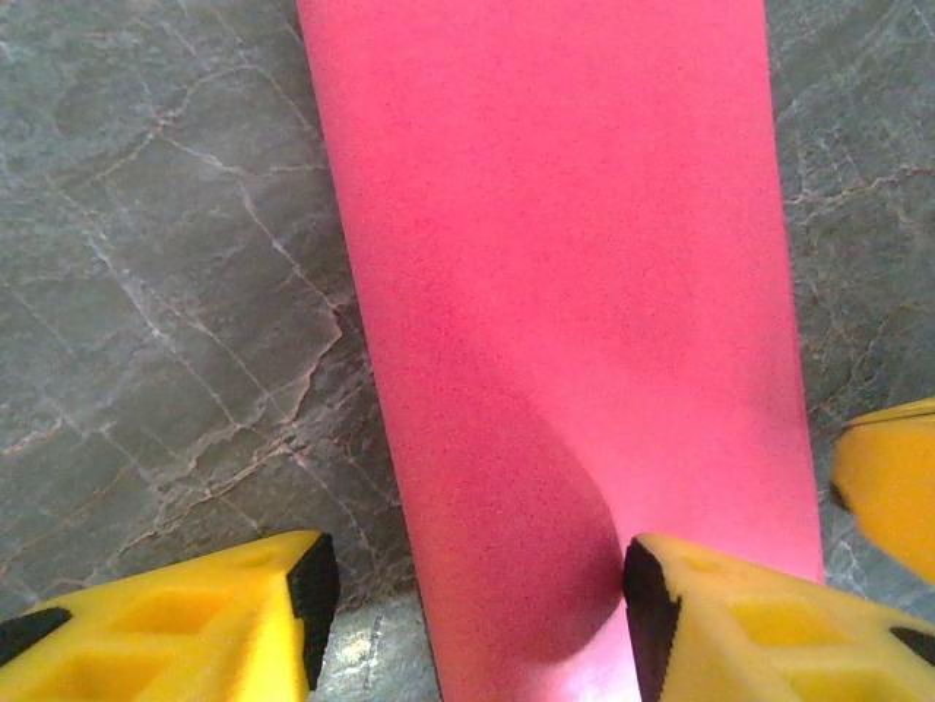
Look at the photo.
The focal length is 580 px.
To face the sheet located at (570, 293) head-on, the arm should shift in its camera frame up.
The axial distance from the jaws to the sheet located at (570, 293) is 2.3 centimeters.
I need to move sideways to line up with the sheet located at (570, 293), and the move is 1.7 centimeters right.
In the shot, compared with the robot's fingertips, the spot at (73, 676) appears lower.
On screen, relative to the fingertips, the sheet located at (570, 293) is higher.
